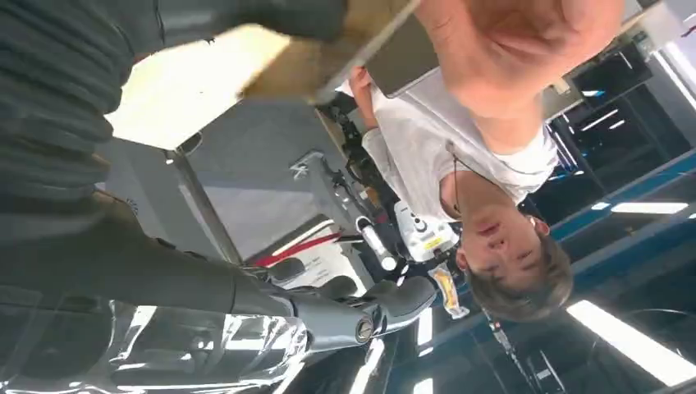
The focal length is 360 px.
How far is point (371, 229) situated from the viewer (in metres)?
2.192

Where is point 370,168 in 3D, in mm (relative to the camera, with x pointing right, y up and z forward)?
(142, 204, 2313)

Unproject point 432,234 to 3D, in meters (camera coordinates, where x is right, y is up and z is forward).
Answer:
(0.475, -0.196, 2.022)

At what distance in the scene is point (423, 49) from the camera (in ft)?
0.809

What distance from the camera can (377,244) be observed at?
218.5 centimetres

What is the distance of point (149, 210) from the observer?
4.342 feet

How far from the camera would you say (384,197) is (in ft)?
7.569

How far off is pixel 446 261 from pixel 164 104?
1852 mm

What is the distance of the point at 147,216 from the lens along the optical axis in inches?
52.30

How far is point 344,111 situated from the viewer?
269.7 cm

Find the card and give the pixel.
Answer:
(317, 59)

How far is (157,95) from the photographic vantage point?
1.595 ft
